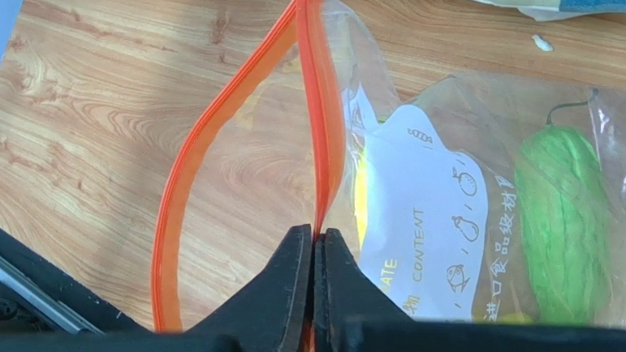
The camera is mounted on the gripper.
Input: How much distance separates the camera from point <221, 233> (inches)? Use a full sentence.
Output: Point <221, 233> lies at roughly 18.0 inches from the camera.
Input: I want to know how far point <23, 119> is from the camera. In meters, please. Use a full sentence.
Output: The camera is separated from point <23, 119> by 0.608 meters.
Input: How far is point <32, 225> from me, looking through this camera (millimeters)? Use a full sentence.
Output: In this image, the depth of point <32, 225> is roughly 572 millimeters.
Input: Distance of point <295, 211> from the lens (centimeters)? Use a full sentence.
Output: Point <295, 211> appears at a camera distance of 42.7 centimeters.
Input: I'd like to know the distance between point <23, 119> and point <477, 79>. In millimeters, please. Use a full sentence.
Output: The distance of point <23, 119> from point <477, 79> is about 512 millimeters.
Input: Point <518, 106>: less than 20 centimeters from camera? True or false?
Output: false
